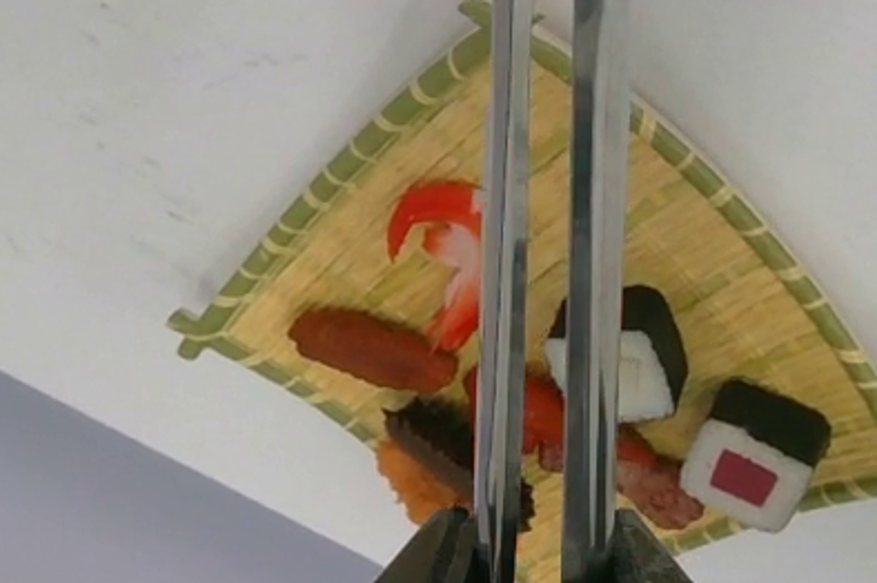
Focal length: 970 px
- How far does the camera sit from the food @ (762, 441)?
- Approx. 32.1 cm
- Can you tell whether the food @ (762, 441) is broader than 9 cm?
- Nope
